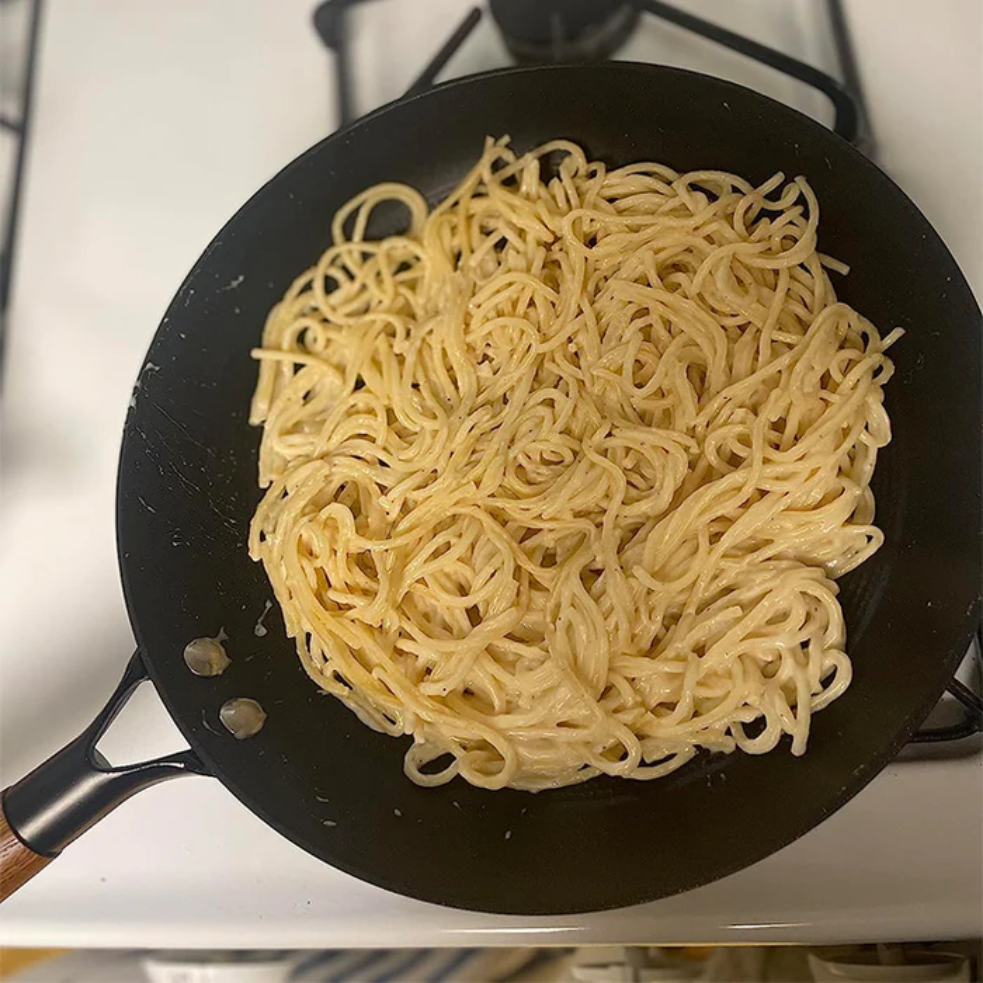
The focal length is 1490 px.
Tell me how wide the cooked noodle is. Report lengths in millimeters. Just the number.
219
